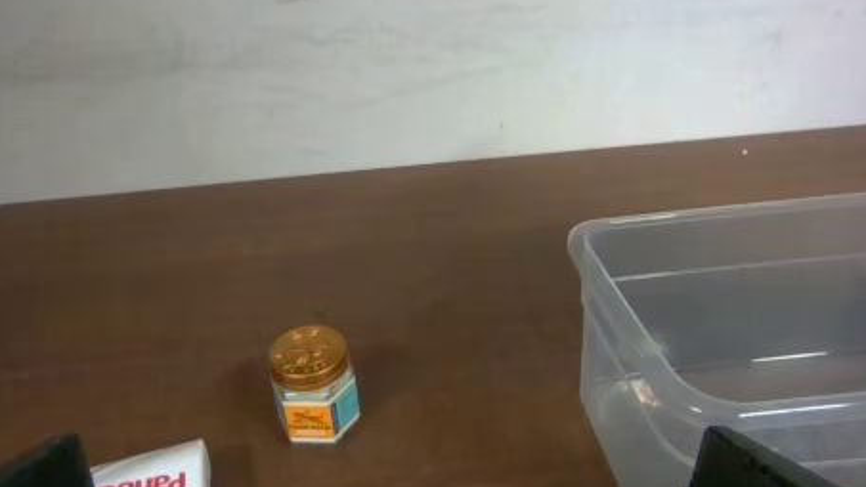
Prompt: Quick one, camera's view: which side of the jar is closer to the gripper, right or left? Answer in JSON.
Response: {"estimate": "right"}

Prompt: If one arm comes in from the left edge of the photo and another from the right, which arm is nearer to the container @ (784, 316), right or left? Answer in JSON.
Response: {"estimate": "right"}

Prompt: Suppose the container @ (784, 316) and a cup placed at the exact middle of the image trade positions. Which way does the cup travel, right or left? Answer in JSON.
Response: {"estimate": "right"}

